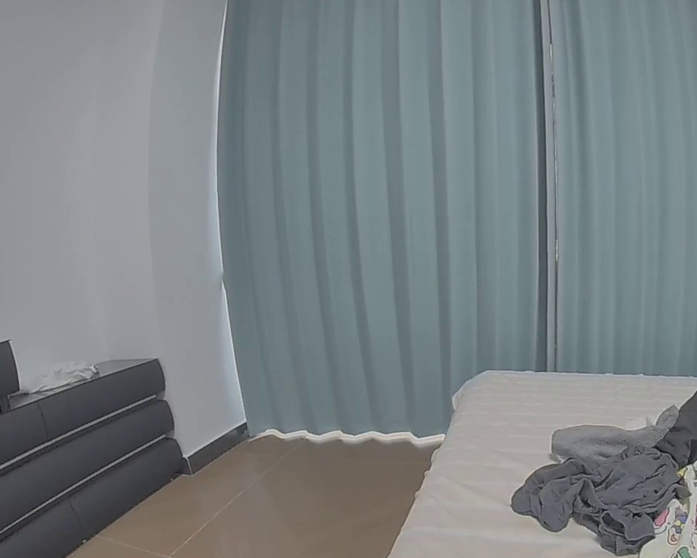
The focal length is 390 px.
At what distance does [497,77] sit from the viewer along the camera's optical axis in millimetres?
1624

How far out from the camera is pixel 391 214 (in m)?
1.811

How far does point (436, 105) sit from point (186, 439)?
73.98 inches

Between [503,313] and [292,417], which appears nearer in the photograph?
[503,313]

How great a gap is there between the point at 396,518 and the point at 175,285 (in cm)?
140.3

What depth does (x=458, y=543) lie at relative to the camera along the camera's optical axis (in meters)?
0.443

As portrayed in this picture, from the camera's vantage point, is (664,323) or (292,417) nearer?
(664,323)

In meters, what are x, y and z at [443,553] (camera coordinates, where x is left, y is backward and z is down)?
(-0.109, -0.431, 0.363)

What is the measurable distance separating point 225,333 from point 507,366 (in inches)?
56.68

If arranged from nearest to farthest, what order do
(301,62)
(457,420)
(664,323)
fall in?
(457,420) → (664,323) → (301,62)

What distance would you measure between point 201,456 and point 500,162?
1922 millimetres

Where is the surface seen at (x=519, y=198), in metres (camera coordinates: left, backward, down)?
(-0.690, -1.585, -0.368)

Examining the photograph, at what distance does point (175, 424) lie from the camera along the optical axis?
5.769 ft

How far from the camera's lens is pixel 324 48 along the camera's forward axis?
193.9 centimetres

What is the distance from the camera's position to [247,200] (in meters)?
2.082

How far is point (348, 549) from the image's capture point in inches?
40.78

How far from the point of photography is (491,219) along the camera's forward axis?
1.631 metres

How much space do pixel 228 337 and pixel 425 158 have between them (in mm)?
1320

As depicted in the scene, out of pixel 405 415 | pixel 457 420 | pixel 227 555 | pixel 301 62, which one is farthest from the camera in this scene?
pixel 301 62

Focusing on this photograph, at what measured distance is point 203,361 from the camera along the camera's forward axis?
1.966 metres

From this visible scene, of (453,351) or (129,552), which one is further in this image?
(453,351)

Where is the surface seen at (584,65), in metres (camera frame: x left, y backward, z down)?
(-0.920, -1.480, -0.998)

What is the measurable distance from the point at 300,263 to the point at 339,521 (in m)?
1.195
